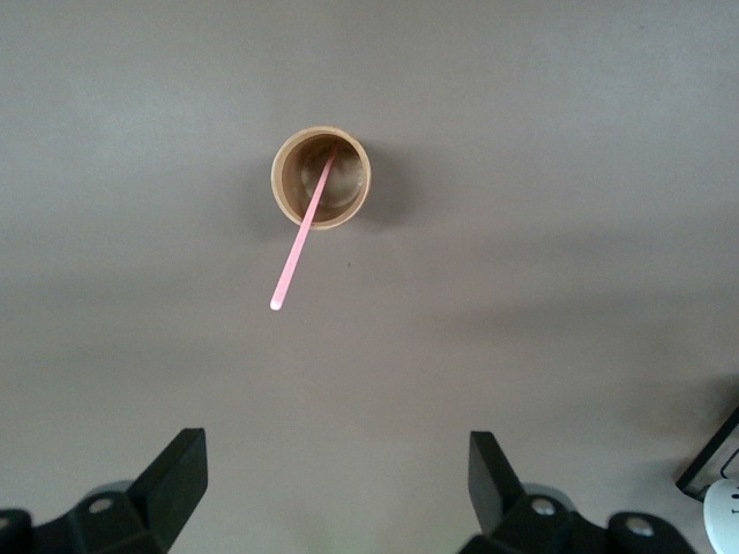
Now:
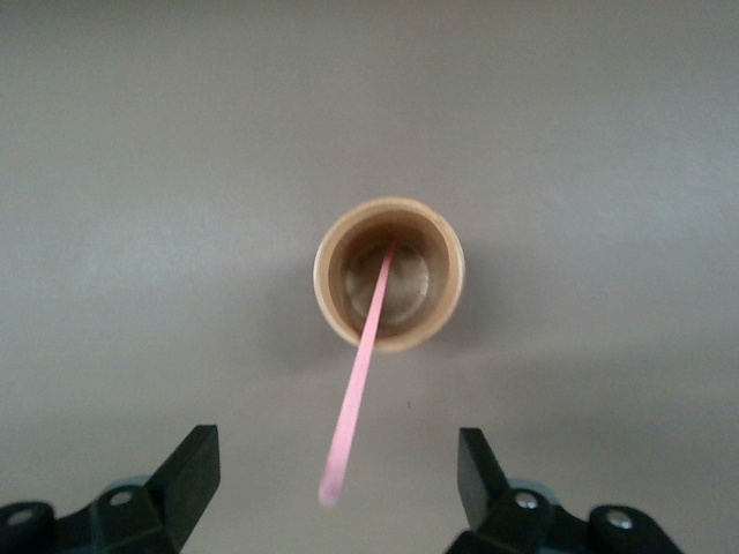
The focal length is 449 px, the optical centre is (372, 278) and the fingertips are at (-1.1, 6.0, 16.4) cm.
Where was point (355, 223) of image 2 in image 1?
[300, 141]
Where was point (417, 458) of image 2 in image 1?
[355, 302]
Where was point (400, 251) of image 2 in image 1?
[342, 152]
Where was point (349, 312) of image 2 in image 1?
[301, 199]
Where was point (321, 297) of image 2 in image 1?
[276, 192]
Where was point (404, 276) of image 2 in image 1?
[345, 172]
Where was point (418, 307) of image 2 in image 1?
[355, 195]
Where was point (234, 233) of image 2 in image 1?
[215, 134]
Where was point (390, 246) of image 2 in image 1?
[334, 150]
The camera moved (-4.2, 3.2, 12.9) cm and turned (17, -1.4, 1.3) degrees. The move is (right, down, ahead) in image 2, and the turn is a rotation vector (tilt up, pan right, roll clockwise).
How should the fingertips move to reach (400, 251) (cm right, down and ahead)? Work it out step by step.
Match in image 1: (342, 152)
Lens distortion: small
With the camera's turn undone = (342, 152) rotated by (-17, 1.4, -1.3) degrees = (353, 289)
Disparity in x = 353 - 400 = -47 px
Pixels from centre = 353 - 372 = -19 px
Depth = (focal length · move right - pixels from centre · move ahead) / disparity = (449 · (-4.2) - (-19) · 12.9) / (-47) = (-1885.8 - (-245.1)) / (-47) = -1640.7 / (-47) = 34.9 cm
Right of the camera = (x - centre x) · depth / focal length = (400 - 372) · 34.9 / 449 = 2.2 cm
Down from the camera = (y - centre y) · depth / focal length = (251 - 278) · 34.9 / 449 = -2.1 cm
Offset = (right, down, depth) - fingertips = (2.2, -2.1, 34.9) - (-1.1, 6.0, 16.4) = (3.3, -8.1, 18.5) cm
Would closing now pinch that exact spot? no
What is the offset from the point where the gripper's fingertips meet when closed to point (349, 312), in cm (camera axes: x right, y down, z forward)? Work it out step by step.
Match in image 1: (301, 199)
Lens distortion: small
With the camera's turn undone = (301, 199) rotated by (-17, 1.4, -1.3) degrees = (313, 335)
Disparity in x = 313 - 349 = -36 px
Pixels from centre = 313 - 372 = -59 px
Depth = (focal length · move right - pixels from centre · move ahead) / disparity = (449 · (-4.2) - (-59) · 12.9) / (-36) = (-1885.8 - (-761.1)) / (-36) = -1124.7 / (-36) = 31.2 cm
Right of the camera = (x - centre x) · depth / focal length = (349 - 372) · 31.2 / 449 = -1.6 cm
Down from the camera = (y - centre y) · depth / focal length = (312 - 278) · 31.2 / 449 = 2.4 cm
Offset = (right, down, depth) - fingertips = (-1.6, 2.4, 31.2) - (-1.1, 6.0, 16.4) = (-0.5, -3.6, 14.8) cm
Would closing now pinch that exact spot? no
